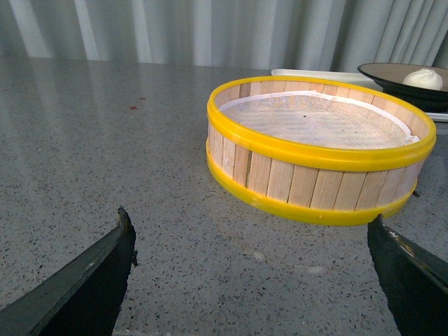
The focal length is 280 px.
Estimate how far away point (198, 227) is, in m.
0.216
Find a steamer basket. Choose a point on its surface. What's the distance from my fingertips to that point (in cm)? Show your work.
Where the fingertips would meet: pixel (248, 231), depth ≈ 10.2 cm
Steamer basket: pixel (297, 181), depth ≈ 21.0 cm
Ahead = object depth - fingertip depth = 21.0 - 10.2 = 10.8 cm
Right of the fingertips ≈ 4.7 cm
Down from the fingertips ≈ -1.4 cm
Total distance = √(ahead² + right² + down²) = √(10.8² + 4.7² + (-1.4)²) = 11.9 cm
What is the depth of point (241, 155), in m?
0.226
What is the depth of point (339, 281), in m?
0.179
